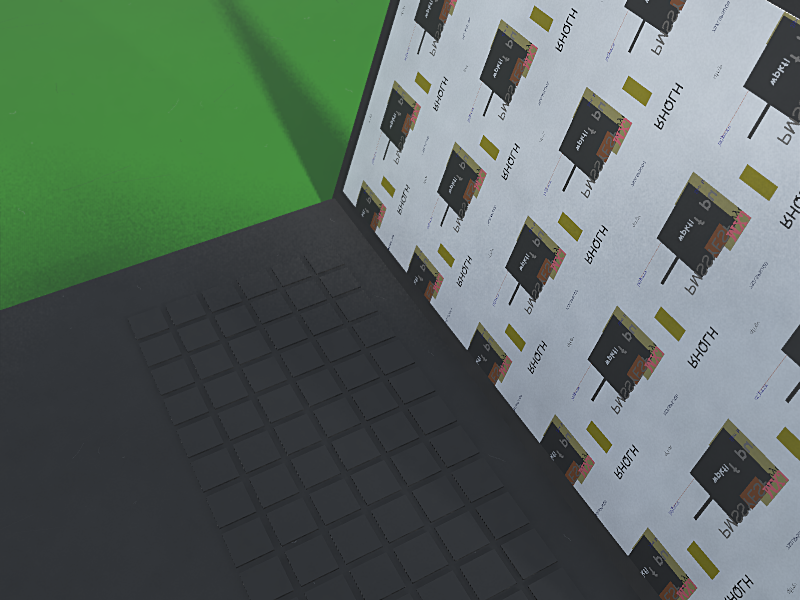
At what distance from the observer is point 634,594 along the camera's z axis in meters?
0.326

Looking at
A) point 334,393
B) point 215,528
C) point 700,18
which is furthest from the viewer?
point 334,393

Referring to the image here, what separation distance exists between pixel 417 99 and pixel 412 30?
3.3 cm

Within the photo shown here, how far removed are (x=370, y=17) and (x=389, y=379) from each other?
1.192ft

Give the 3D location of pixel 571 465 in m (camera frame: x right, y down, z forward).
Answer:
(0.069, 0.067, 0.348)

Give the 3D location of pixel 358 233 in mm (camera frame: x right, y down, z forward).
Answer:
(-23, -36, 468)

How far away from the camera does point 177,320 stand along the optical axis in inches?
16.62

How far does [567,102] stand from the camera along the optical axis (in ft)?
1.085

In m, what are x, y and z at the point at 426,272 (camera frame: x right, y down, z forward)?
(0.013, -0.013, 0.420)

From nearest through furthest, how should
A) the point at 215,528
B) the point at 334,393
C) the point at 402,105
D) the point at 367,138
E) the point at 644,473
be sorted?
the point at 644,473 < the point at 215,528 < the point at 334,393 < the point at 402,105 < the point at 367,138

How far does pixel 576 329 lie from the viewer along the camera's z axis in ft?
1.110

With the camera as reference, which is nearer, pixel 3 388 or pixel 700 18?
pixel 700 18

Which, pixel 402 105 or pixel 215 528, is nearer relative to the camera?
pixel 215 528

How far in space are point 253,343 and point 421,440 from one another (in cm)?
9.7

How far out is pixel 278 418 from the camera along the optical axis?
0.381 meters

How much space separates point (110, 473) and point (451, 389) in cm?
15.3

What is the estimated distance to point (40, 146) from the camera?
1.782 feet

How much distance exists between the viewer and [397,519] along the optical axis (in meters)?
0.347

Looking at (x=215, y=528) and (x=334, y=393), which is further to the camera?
(x=334, y=393)

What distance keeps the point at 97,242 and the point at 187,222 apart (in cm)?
5.0

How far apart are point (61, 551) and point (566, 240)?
233 millimetres

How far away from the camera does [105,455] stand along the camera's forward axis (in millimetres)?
369

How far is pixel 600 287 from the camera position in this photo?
32.6 centimetres
